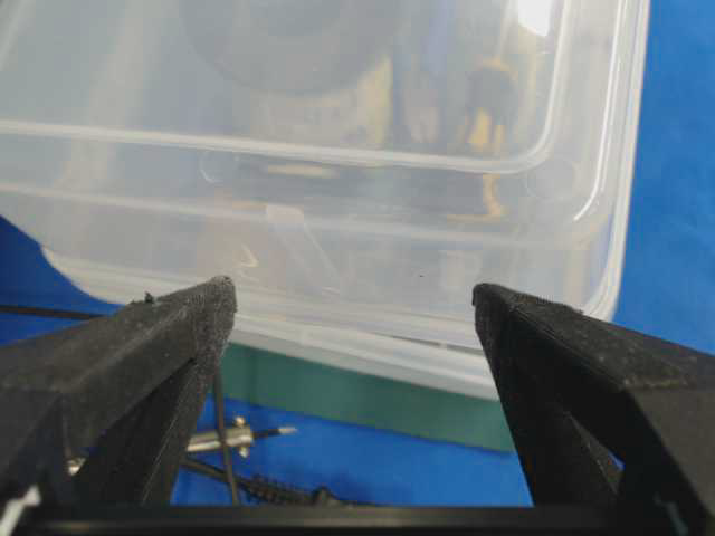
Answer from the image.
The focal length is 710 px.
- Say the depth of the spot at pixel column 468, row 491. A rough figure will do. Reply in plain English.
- The distance from the camera to the spot at pixel column 468, row 491 comes out to 29 cm.
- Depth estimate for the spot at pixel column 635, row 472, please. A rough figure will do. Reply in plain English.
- The depth at the spot at pixel column 635, row 472 is 9 cm.
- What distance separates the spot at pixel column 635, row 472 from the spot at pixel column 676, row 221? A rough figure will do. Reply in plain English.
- The real-world distance between the spot at pixel column 635, row 472 and the spot at pixel column 676, row 221 is approximately 27 cm.
